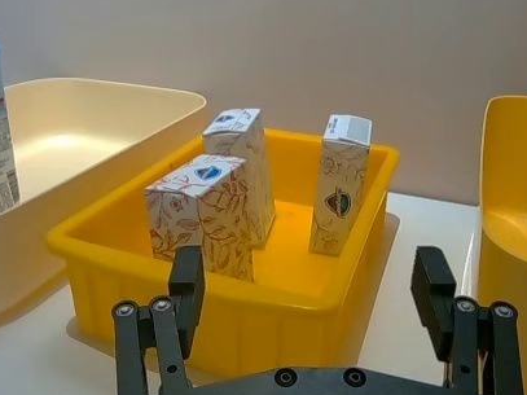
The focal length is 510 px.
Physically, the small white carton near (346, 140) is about four inches in length.
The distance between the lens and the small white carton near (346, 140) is fifteen inches.
